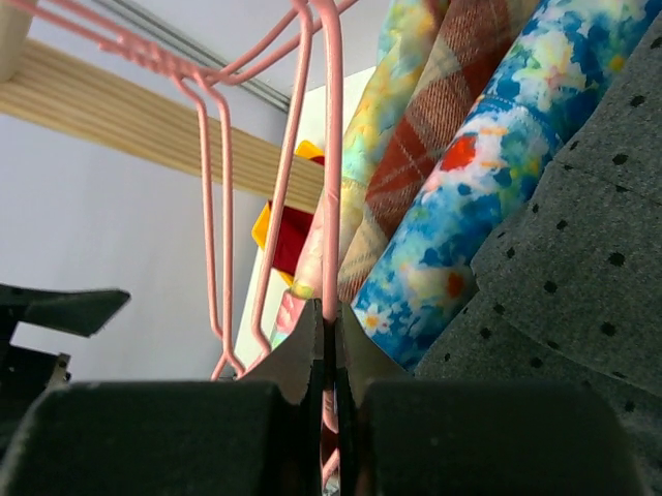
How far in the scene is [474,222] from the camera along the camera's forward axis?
0.197 metres

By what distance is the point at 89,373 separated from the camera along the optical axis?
80.7cm

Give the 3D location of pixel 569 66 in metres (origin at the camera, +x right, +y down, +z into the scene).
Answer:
(0.109, -0.086, 0.186)

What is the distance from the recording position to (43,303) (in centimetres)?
30.2

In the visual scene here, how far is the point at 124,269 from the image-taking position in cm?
84.1

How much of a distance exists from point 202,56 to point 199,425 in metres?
1.032

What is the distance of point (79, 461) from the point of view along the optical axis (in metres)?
0.030

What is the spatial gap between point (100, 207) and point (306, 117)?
500 mm

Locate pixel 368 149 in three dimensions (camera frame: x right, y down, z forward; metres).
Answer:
(0.022, -0.068, 0.266)

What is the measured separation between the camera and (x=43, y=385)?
314 mm

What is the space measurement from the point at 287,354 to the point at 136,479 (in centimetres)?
6.2

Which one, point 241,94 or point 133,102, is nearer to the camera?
point 133,102

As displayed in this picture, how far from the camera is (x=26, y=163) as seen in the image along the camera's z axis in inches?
28.20

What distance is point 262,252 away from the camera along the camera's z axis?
39.53 inches

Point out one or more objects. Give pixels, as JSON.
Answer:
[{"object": "pink hanger", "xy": [333, 155]}]

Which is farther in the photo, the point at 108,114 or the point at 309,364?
the point at 108,114
